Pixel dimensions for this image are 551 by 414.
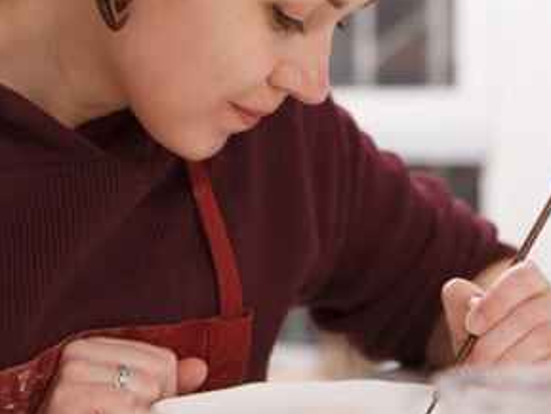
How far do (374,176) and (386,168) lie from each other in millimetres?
19

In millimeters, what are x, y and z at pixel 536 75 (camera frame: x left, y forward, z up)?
(-631, 3040, 318)

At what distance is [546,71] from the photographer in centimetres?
303

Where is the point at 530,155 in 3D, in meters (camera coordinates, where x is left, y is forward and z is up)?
(-0.62, 3.06, 0.12)

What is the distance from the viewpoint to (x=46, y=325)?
1113mm

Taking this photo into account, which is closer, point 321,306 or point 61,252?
point 61,252

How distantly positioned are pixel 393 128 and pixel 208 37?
2209 millimetres

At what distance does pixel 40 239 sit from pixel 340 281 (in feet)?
1.46

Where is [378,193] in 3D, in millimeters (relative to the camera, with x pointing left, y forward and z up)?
(-116, 1429, 15)

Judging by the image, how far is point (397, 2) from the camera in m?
3.25

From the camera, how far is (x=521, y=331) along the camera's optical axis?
1.05 meters

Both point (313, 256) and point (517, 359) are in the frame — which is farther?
point (313, 256)

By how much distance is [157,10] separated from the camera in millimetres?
1079

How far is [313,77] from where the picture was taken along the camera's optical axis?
3.58ft

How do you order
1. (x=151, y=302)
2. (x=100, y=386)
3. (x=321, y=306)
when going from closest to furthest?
(x=100, y=386)
(x=151, y=302)
(x=321, y=306)

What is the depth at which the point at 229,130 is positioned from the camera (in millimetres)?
1129

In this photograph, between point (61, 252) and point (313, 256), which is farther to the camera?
point (313, 256)

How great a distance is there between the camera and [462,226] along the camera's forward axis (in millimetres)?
1451

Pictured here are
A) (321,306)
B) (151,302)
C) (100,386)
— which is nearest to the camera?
(100,386)

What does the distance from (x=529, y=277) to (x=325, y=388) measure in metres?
0.19

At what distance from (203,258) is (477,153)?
199 centimetres

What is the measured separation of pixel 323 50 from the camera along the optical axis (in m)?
1.09

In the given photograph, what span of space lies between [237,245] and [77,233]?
7.6 inches
